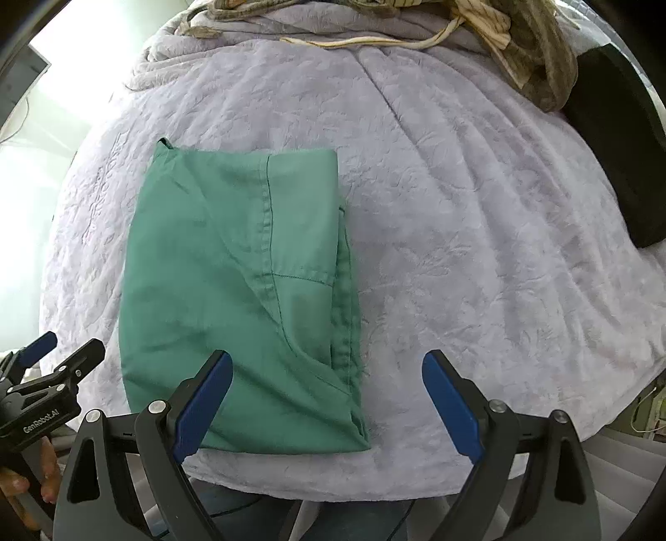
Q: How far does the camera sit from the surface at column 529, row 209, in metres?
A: 0.228 metres.
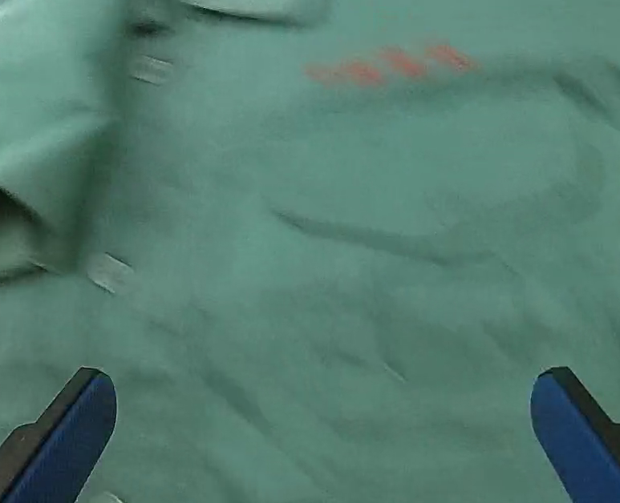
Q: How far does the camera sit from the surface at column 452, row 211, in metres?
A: 0.189 metres.
